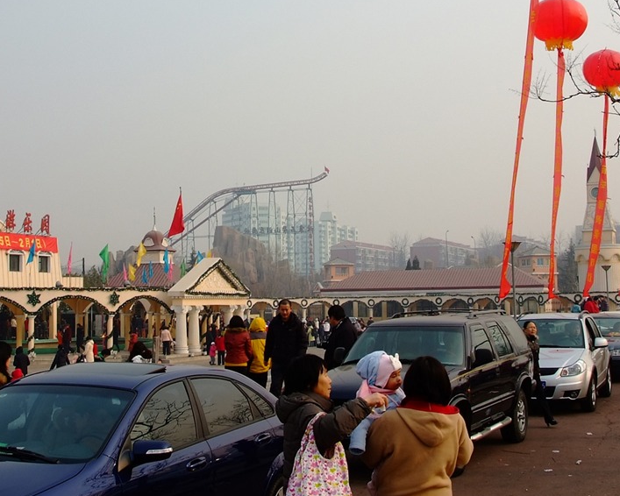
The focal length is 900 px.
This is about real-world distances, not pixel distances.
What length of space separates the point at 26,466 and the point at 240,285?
132ft

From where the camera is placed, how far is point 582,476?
10.5 m

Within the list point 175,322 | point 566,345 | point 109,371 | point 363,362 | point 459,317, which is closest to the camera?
point 363,362

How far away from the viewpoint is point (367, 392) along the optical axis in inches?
184

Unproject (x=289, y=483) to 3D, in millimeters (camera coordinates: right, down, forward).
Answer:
(-108, 1232, 4720)

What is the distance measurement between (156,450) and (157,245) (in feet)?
184

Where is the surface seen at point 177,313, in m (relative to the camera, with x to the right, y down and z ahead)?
(-6.15, 3.03, 41.43)

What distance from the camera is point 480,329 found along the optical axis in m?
12.3

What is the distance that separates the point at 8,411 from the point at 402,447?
3.06 meters

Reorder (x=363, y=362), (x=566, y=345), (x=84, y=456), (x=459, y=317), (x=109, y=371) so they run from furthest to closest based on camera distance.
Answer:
(x=566, y=345), (x=459, y=317), (x=109, y=371), (x=84, y=456), (x=363, y=362)

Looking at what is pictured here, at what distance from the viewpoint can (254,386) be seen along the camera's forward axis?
295 inches

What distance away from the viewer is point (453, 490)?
9.93m

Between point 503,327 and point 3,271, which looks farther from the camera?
point 3,271

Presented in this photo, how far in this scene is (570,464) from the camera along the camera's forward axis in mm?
11352

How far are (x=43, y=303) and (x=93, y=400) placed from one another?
1345 inches

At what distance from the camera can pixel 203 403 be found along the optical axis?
675 cm

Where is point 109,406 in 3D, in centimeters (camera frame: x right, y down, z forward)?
(-138, 109, 614)

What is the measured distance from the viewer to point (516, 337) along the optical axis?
13.6 meters

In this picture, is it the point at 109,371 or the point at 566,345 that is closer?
the point at 109,371

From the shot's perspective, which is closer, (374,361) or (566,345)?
(374,361)

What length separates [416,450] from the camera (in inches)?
184

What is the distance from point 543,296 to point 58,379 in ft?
224

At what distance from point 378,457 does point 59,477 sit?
2.02m
